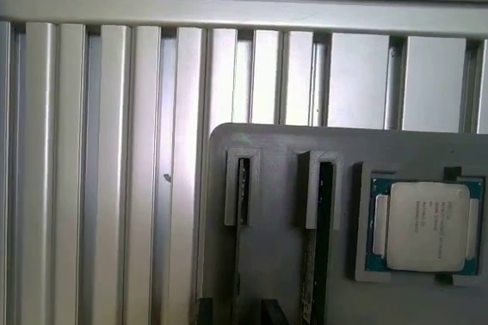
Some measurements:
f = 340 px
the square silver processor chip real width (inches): 1.5
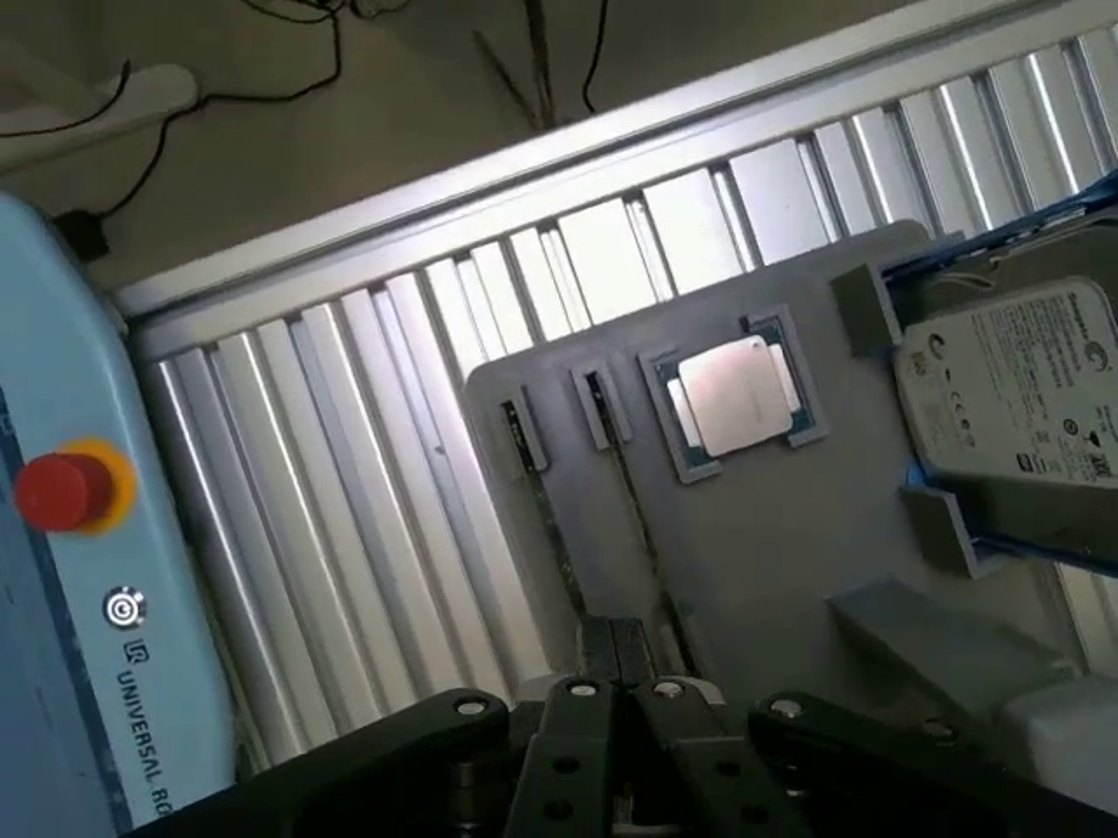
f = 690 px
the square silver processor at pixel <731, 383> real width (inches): 1.7
